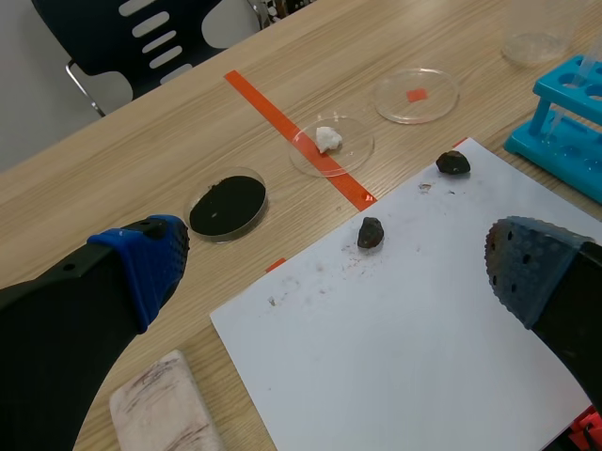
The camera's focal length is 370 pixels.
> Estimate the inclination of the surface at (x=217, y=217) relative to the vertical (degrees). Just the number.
88
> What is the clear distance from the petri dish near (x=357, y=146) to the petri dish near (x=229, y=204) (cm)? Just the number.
3.9
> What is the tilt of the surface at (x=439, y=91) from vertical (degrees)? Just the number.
89
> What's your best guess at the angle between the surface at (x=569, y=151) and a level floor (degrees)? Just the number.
16
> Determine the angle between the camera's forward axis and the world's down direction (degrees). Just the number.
37
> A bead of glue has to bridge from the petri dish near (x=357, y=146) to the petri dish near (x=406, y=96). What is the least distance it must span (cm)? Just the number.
2.5
